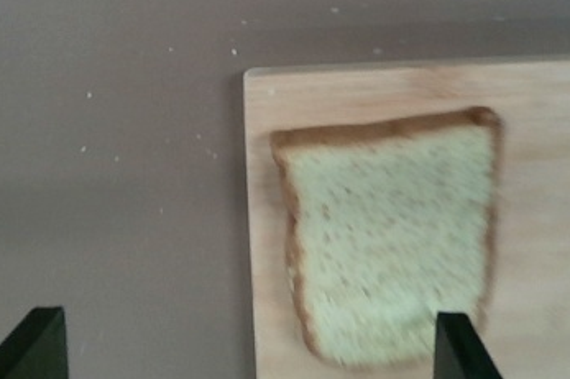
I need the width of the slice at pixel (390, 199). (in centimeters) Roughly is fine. Best guess: 11 cm.
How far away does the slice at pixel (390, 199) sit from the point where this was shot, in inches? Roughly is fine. It's about 13 in away.
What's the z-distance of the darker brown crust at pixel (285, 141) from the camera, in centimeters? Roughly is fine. Roughly 32 cm.
